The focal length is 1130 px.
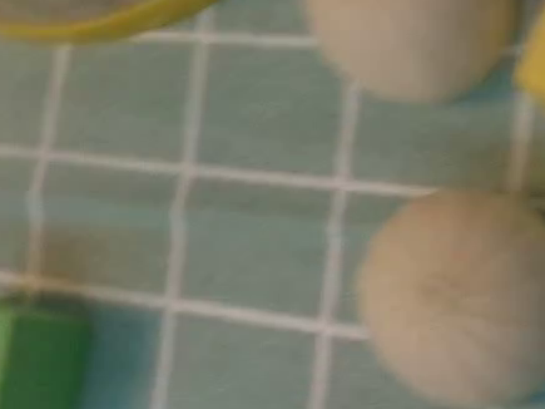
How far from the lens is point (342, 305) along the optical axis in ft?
0.98

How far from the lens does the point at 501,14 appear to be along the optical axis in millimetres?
272

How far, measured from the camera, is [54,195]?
349 millimetres

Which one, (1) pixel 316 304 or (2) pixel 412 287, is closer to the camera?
(2) pixel 412 287

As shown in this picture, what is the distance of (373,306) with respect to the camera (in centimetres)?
25.9

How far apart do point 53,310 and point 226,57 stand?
3.58 inches

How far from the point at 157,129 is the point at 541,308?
5.36 inches

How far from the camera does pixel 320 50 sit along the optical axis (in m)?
0.32

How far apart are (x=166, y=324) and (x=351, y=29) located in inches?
4.08

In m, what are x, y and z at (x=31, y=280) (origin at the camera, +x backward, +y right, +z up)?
(-0.349, -0.072, -0.023)

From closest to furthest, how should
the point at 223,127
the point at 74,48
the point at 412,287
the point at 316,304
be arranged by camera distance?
the point at 412,287 < the point at 316,304 < the point at 223,127 < the point at 74,48

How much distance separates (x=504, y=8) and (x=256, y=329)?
0.11 m

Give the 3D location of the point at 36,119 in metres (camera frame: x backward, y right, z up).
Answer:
(-0.358, -0.071, 0.025)

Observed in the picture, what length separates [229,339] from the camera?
0.31 metres

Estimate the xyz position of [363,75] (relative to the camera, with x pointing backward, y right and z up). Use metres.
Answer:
(-0.281, 0.023, 0.031)

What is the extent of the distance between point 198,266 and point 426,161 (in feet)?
0.24

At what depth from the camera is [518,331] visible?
0.24 m

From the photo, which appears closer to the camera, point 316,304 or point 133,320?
point 316,304

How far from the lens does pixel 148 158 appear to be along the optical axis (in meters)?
0.34

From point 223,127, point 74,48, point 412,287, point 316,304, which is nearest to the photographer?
point 412,287

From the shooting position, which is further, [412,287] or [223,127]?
[223,127]

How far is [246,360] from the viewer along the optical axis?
0.31 metres
